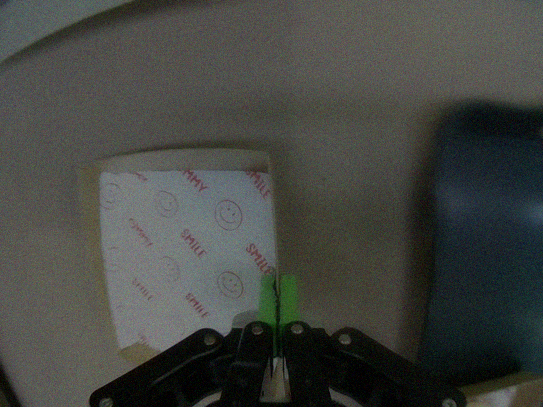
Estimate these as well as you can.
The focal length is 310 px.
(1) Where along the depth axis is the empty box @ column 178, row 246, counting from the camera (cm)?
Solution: 19.3 centimetres
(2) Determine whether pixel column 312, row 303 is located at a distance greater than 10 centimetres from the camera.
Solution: Yes
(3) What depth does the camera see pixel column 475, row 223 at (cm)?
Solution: 17.4 centimetres
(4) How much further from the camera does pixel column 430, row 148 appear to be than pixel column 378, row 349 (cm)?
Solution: 8.7 centimetres
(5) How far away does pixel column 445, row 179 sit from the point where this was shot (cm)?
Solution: 17.2 centimetres
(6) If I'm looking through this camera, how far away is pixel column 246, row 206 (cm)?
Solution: 18.2 centimetres
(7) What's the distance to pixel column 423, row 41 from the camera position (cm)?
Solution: 16.3 centimetres
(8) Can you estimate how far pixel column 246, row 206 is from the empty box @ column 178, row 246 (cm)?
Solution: 5.4 centimetres
